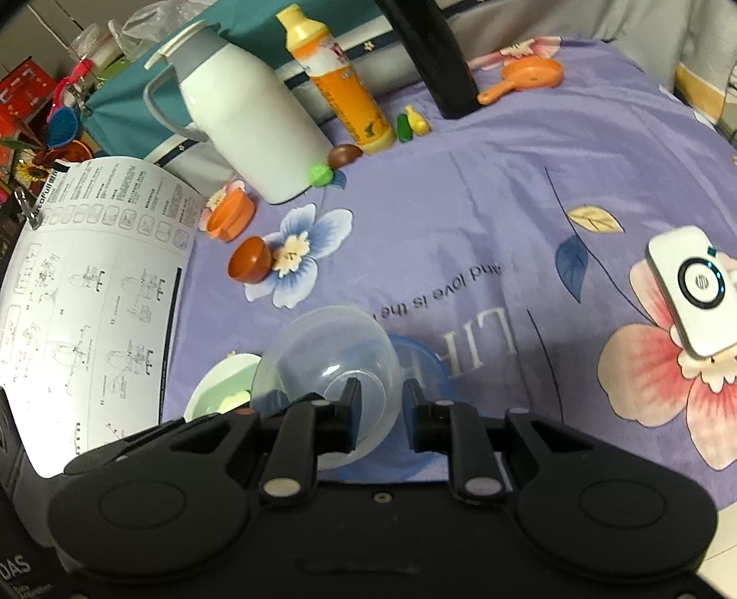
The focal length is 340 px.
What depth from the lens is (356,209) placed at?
1.326ft

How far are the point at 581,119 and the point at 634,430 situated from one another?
0.33 metres

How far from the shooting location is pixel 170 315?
1.714 ft

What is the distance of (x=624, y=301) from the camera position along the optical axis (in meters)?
0.20

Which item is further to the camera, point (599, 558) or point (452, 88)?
point (452, 88)

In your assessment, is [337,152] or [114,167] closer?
[337,152]

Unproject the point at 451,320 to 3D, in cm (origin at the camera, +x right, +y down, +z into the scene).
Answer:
(5.6, 1.3, 27.1)

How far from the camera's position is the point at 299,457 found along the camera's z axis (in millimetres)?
65

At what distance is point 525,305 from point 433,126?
0.30 m

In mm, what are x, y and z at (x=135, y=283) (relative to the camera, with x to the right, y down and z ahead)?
(-432, -37, 487)

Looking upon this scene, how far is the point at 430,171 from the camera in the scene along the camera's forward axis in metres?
0.37

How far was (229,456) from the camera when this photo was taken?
6.3 cm

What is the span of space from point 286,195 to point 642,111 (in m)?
0.51

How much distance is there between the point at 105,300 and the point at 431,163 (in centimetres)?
55.4

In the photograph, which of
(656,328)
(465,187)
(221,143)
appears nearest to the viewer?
(656,328)

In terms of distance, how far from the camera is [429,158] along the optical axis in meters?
0.39

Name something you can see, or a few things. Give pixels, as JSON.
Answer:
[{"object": "blue bowl", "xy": [417, 369]}]

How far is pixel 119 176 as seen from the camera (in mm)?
507
